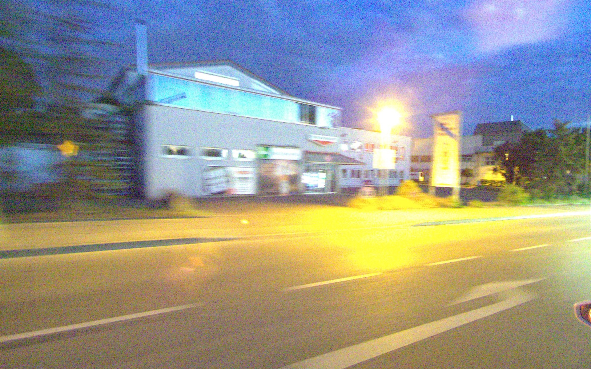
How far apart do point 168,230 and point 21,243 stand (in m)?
2.77

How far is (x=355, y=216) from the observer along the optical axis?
11839 mm

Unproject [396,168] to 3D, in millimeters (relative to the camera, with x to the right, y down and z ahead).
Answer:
(13316, -2318, 40958)

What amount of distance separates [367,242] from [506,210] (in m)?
12.4

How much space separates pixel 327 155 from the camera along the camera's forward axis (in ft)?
81.9

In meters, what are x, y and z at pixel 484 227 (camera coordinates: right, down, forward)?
(6.86, 1.44, 11.17)

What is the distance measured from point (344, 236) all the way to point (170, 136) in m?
13.0

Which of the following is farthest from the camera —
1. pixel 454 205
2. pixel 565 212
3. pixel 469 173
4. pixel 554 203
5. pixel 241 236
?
pixel 469 173

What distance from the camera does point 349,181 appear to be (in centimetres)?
3521

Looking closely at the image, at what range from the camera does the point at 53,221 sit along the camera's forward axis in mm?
7691

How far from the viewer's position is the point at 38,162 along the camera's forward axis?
772 inches

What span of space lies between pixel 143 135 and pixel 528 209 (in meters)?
22.5

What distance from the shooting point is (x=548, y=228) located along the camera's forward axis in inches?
440

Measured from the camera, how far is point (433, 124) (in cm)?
1808

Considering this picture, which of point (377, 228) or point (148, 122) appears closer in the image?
point (377, 228)

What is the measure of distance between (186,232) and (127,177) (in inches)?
481

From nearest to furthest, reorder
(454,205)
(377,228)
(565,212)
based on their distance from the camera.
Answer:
(377,228) → (454,205) → (565,212)

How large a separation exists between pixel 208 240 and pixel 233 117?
1375cm

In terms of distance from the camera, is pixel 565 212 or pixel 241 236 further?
pixel 565 212

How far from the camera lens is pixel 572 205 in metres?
21.5

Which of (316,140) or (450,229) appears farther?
(316,140)

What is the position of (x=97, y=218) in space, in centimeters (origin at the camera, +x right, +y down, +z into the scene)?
(-543, 84, 821)

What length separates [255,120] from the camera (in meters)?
20.7
